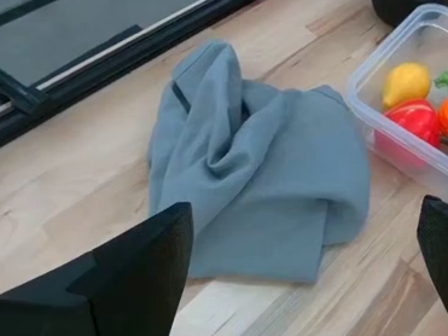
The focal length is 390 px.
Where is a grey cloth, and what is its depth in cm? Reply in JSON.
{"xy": [252, 163], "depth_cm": 28.3}
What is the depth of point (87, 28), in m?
1.607
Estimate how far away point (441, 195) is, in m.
0.350
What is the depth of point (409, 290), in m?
0.310
